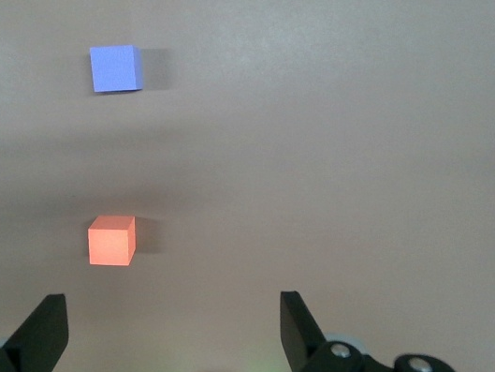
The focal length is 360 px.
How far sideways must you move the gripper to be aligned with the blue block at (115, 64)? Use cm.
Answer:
9.9 centimeters to the left
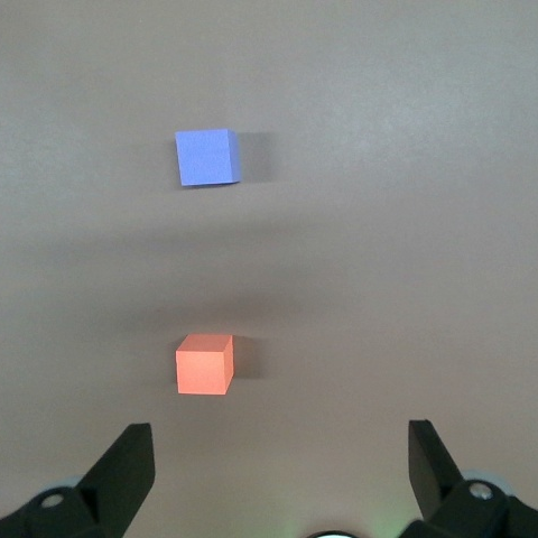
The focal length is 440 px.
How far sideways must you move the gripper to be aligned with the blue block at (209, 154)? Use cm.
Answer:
10.0 centimeters to the left
